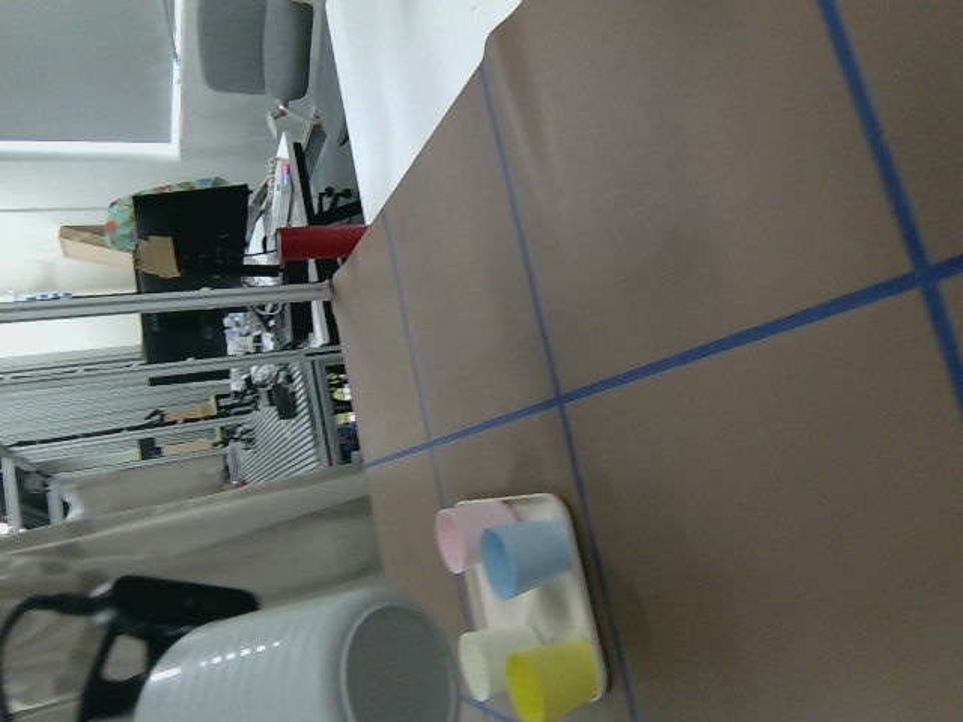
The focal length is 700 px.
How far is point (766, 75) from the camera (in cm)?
48.4
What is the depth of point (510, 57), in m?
0.802
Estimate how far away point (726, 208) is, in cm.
53.6
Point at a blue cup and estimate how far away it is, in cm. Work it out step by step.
Pixel: (522, 555)
Edges: (519, 524), (535, 585)
Size in the image = √((535 - 519)² + (585 - 524)²) = 63 px
Real size ≈ 6.5 cm
Distance from the camera = focal length × real size / size in the image = 700 × 6.5 / 63 = 72.2 cm
